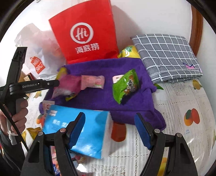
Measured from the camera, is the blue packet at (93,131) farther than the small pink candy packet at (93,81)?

No

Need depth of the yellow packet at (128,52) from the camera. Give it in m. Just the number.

0.288

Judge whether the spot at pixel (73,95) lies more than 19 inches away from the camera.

No

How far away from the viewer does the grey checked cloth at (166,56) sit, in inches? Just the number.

9.8

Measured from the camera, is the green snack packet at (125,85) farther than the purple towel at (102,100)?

No

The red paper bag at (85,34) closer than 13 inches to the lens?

Yes

